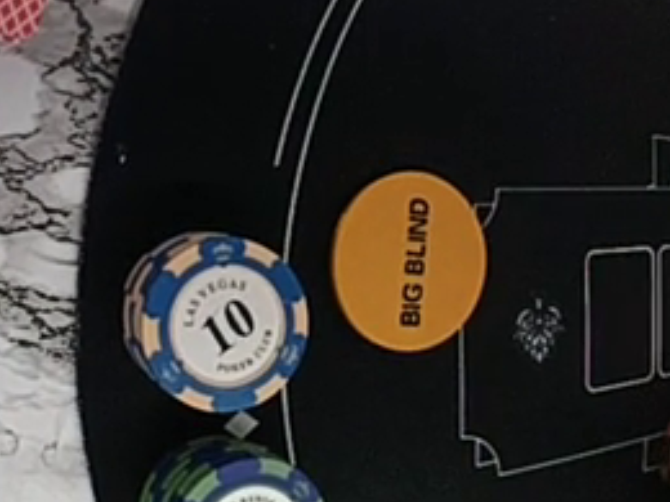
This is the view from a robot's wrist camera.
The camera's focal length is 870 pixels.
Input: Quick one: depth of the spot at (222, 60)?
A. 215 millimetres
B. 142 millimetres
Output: A. 215 millimetres
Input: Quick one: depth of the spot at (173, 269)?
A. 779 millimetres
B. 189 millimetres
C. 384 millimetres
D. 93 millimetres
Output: B. 189 millimetres
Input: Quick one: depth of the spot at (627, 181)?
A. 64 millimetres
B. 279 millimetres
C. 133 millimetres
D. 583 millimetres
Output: B. 279 millimetres
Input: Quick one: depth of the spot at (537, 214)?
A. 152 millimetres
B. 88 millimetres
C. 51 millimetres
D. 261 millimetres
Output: D. 261 millimetres
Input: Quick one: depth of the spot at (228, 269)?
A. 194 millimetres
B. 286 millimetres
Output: A. 194 millimetres
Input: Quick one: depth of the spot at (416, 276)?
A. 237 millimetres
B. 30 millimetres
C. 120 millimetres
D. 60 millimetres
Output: A. 237 millimetres
